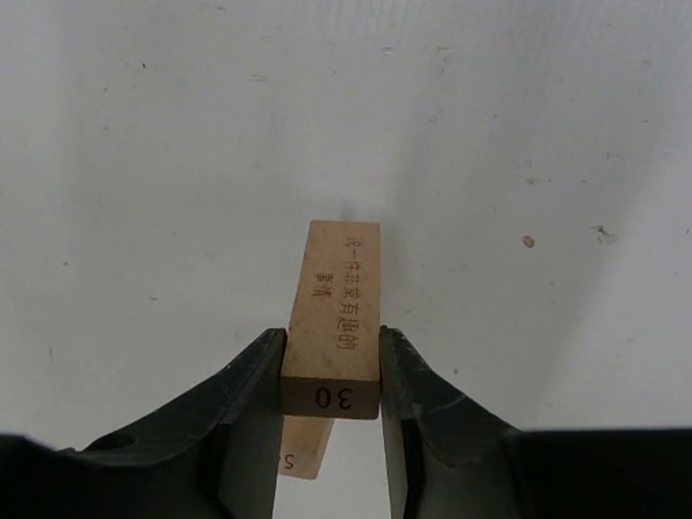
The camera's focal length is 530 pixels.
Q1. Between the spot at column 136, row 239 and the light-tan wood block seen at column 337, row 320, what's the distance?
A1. 0.137 metres

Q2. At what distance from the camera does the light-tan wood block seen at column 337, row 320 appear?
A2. 0.145 metres

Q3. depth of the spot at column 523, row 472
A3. 0.032 metres

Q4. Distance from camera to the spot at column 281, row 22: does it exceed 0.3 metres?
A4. no

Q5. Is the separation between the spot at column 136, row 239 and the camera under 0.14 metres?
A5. no

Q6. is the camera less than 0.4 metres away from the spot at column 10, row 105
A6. yes

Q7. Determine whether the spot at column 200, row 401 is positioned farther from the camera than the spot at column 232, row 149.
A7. no

